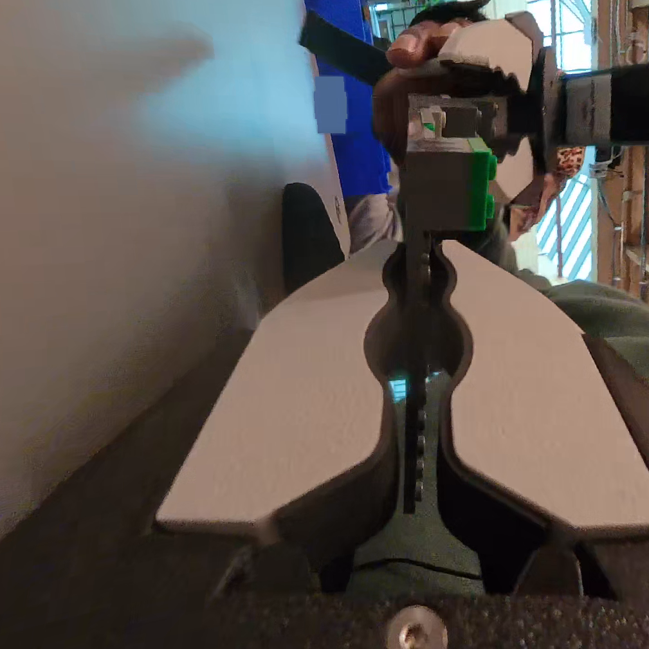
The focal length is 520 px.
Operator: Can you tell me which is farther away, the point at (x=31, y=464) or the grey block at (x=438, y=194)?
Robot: The point at (x=31, y=464) is the farther one.
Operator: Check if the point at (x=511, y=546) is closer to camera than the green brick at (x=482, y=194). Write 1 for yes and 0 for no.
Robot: 1
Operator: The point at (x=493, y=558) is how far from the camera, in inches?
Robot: About 2.8 inches from the camera.
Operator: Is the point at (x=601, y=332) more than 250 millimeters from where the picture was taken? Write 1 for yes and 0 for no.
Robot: 1
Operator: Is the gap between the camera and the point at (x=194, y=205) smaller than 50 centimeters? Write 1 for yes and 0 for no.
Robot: 1
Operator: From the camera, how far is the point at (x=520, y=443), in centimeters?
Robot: The depth is 7.1 centimeters.
